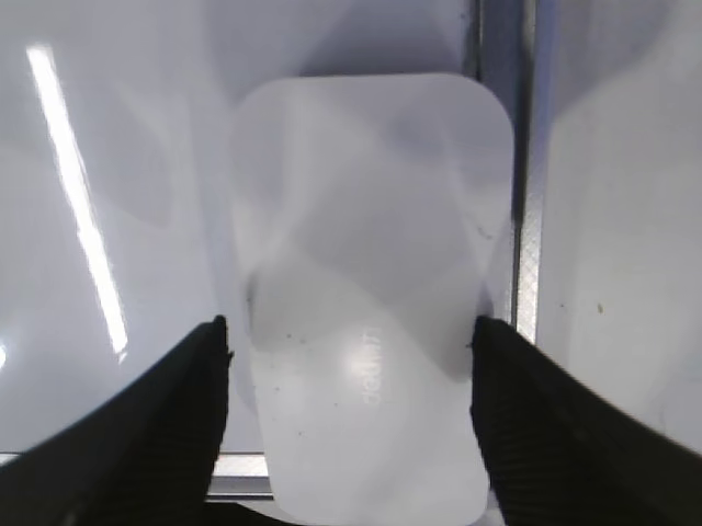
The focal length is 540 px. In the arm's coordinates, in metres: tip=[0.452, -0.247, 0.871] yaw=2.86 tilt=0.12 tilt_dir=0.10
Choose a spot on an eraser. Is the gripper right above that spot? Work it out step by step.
Eraser: pixel (373, 275)
Going straight down, the gripper lands at: (351, 331)
Gap right in the picture ≈ 0.004 m
Gap up in the picture ≈ 0.015 m
Picture right, in the arm's axes = (cos(yaw), sin(yaw)) = (cos(2.86), sin(2.86)) = (-0.961, 0.278)
Picture up, in the arm's axes = (-sin(yaw), cos(yaw)) = (-0.278, -0.961)
Move = gap right × picture right + gap up × picture up = 0.004 × (-0.961, 0.278) + 0.015 × (-0.278, -0.961) = (-0.008, -0.013) m
New position = tip + move = (0.452, -0.247) + (-0.008, -0.013) = (0.444, -0.260) m
Length of the move = √((-0.008)² + (-0.013)²) = 0.015 m
Lined up (within 0.02 m)? 0.015 < 0.02, so yes
